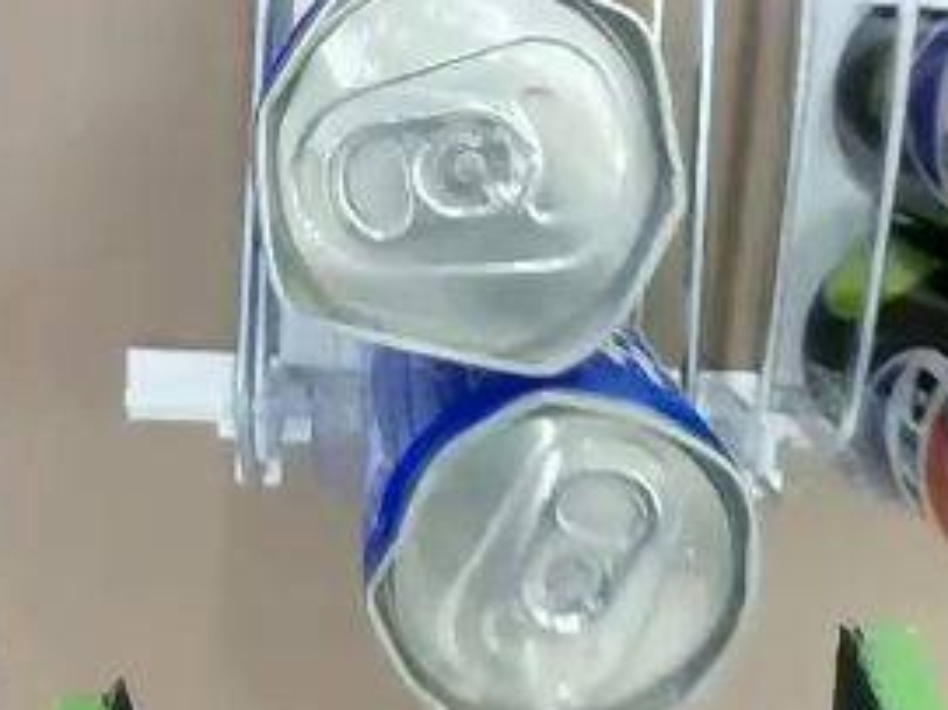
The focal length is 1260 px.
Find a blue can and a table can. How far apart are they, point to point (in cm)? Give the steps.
Blue can: pixel (557, 533), depth ≈ 15.5 cm
Table can: pixel (467, 131), depth ≈ 13.9 cm
Difference across the image ≈ 4.9 cm
Depth difference = 15.5 − 13.9 = 1.6 cm
Distance = √(difference across the image² + depth difference²) = √(4.9² + 1.6²) = 5.2 cm
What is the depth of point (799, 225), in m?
0.291
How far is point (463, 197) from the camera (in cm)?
14.1
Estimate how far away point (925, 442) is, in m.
0.223
